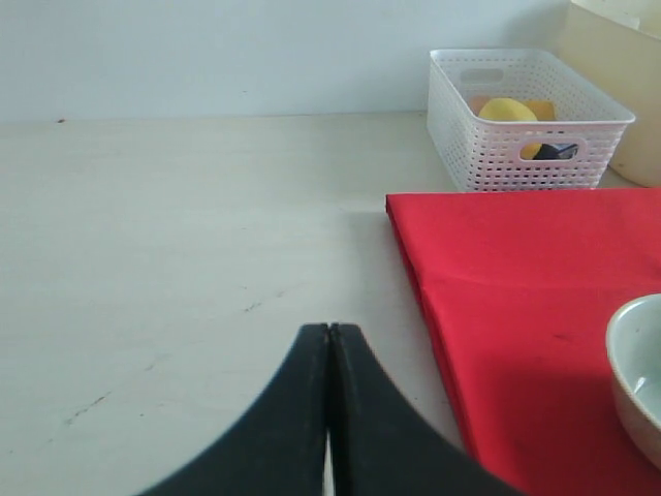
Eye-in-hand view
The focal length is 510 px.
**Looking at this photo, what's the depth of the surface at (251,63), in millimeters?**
About 629 mm.

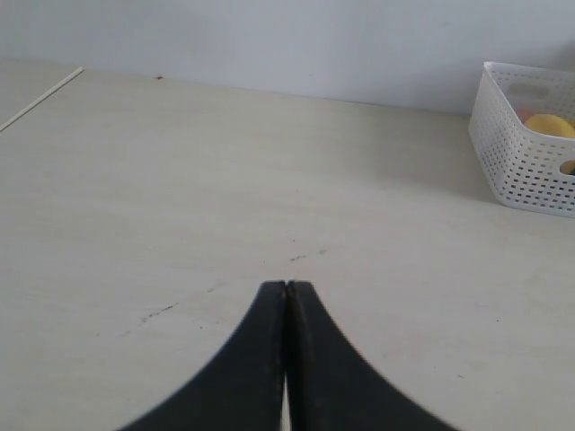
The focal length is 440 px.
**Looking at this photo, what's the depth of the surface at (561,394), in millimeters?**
About 296 mm.

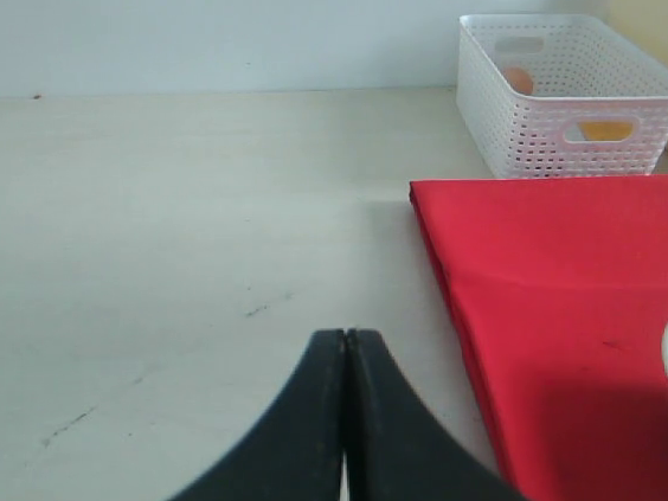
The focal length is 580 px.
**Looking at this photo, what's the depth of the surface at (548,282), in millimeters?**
About 386 mm.

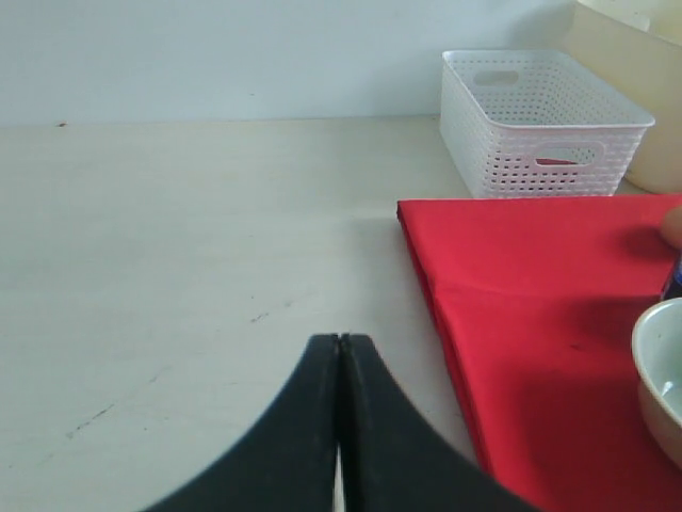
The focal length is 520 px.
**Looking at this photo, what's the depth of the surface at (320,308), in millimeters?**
About 388 mm.

